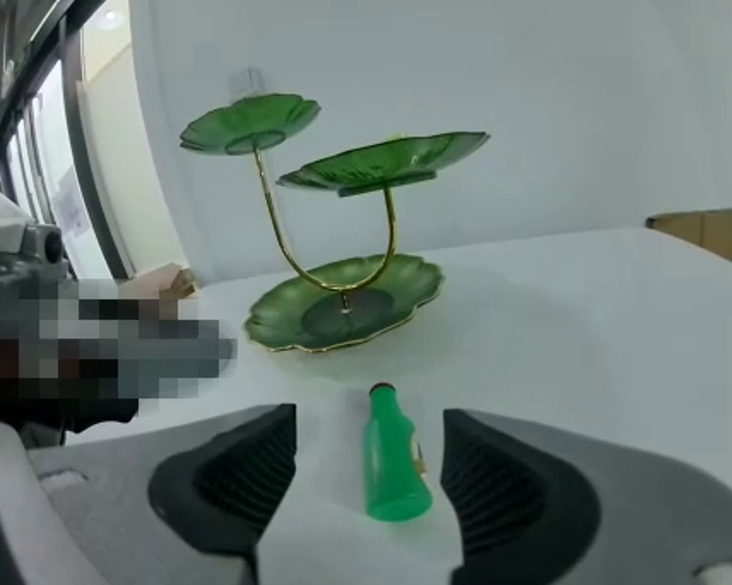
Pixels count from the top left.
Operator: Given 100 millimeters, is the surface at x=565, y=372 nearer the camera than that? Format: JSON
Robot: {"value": false}
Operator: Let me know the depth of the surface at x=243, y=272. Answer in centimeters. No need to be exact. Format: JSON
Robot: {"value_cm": 74}
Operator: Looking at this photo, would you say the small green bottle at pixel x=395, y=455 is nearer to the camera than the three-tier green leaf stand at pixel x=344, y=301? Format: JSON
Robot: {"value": true}
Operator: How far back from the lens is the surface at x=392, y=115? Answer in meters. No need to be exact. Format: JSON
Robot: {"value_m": 0.52}
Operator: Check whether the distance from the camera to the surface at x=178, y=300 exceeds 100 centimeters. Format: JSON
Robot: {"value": false}
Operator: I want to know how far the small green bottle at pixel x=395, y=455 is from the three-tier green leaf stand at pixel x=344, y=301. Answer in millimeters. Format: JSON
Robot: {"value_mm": 215}
